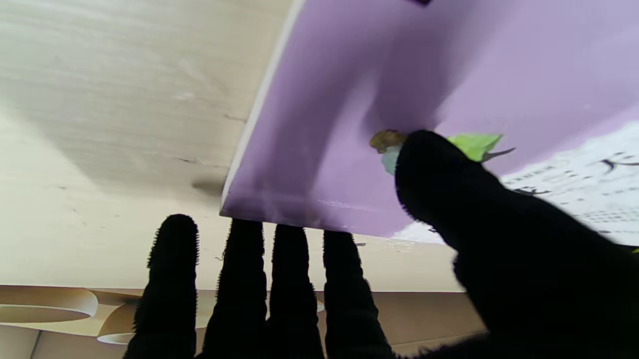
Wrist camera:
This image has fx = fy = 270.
Measured from the camera, the spot at pixel (575, 116) is 9.8 cm away.
The actual distance between the spot at pixel (154, 150) and the spot at pixel (165, 14) is close to 6.1 cm.
In the real scene, the spot at pixel (373, 136) and the spot at pixel (51, 178) are separated by 15.1 cm, point to point.
The vector from the spot at pixel (575, 116) to the spot at pixel (312, 101) has a length of 9.7 cm.
